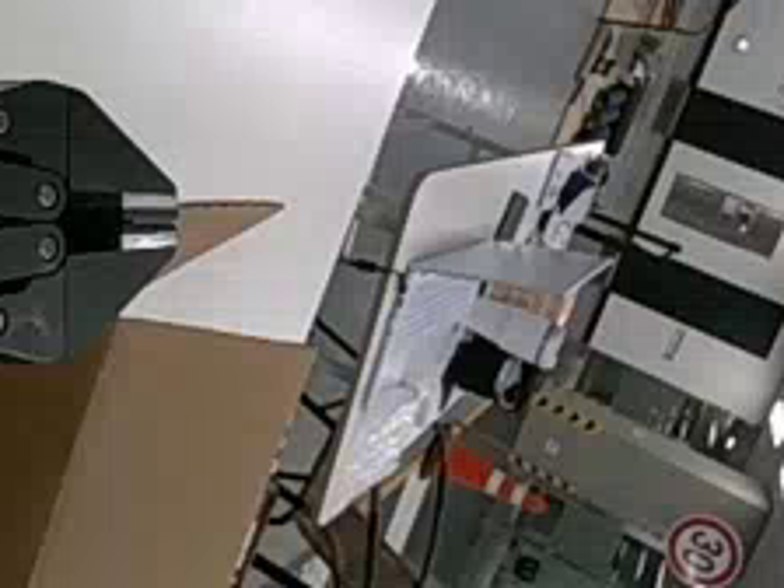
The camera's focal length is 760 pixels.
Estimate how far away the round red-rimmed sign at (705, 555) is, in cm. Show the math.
Physical size ~ 43.1 cm
Edges: (705, 516), (705, 586)
Size in pixels = 586 - 516 = 70 px
Distance = focal length * physical size / size in pixels = 760 * 43.1 / 70 = 467.9 cm
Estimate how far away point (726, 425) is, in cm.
1005.5
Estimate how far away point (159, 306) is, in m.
0.453
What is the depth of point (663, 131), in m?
10.113
